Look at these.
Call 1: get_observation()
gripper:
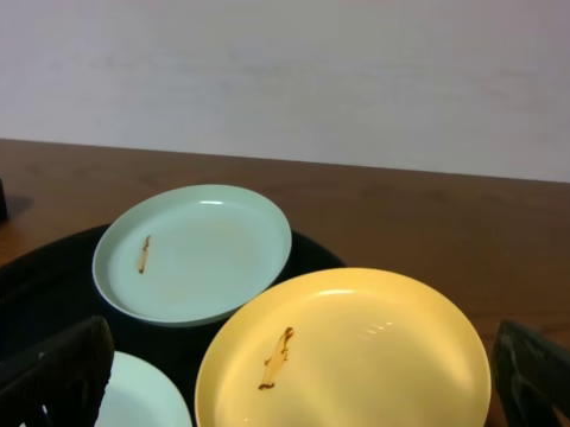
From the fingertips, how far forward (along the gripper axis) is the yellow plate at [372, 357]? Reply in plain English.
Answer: Around 13.7 cm to go.
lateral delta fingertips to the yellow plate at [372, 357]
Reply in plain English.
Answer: For the yellow plate at [372, 357]: 5.3 cm right.
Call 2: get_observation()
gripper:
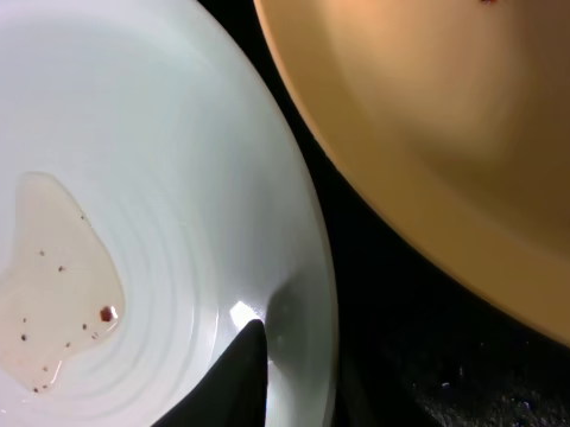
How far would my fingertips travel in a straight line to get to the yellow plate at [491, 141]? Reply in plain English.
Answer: Close to 6.5 cm.
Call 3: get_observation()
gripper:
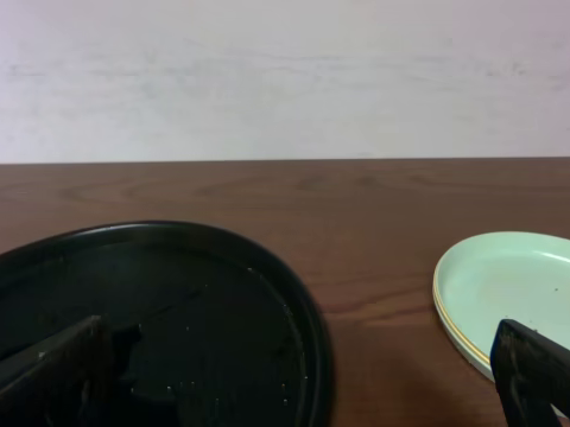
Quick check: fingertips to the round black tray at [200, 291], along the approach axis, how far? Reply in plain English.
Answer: 22.7 cm from the fingertips.
